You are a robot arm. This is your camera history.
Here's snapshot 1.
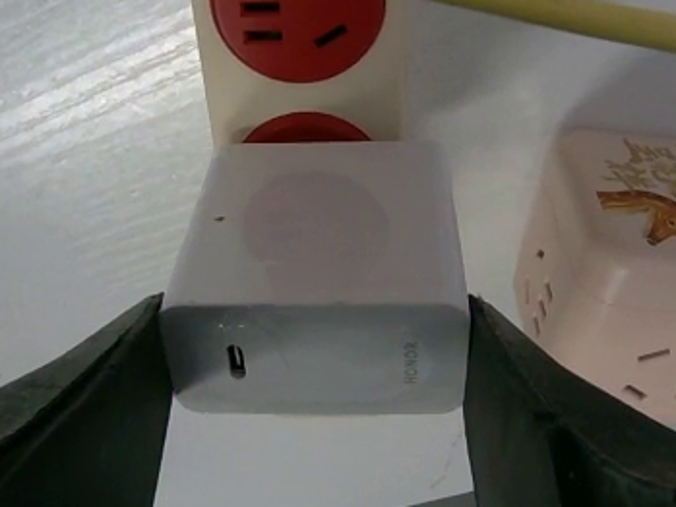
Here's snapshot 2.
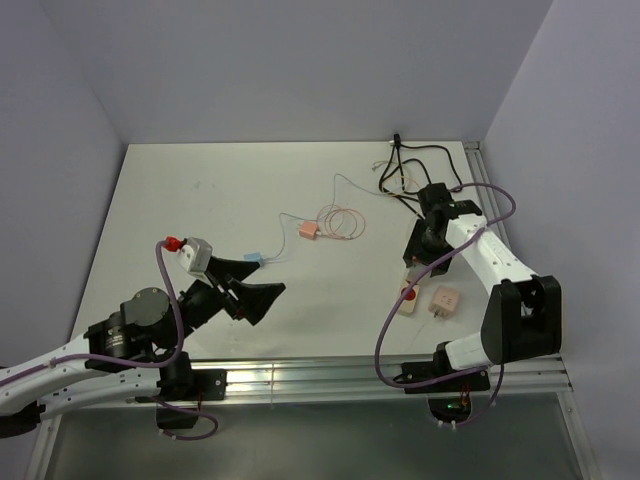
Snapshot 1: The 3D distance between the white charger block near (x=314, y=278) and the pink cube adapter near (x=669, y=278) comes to 0.084 metres.
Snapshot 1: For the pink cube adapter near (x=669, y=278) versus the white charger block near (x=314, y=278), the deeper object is the pink cube adapter.
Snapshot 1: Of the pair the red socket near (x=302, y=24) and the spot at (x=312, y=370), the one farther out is the red socket near (x=302, y=24).
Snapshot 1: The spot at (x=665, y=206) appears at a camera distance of 0.180 metres.
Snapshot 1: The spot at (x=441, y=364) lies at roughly 0.133 metres from the camera.
